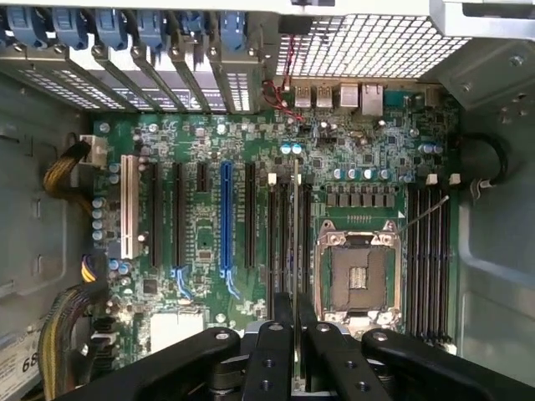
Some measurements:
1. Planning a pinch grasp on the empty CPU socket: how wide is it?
1.8 in.
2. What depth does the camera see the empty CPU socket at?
11.4 in.
